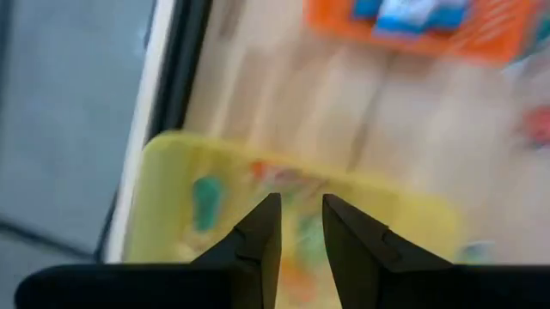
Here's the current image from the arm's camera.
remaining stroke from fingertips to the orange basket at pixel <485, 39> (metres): 0.074
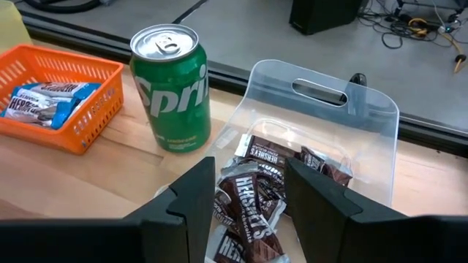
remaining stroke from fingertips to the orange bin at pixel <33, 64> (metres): 0.225
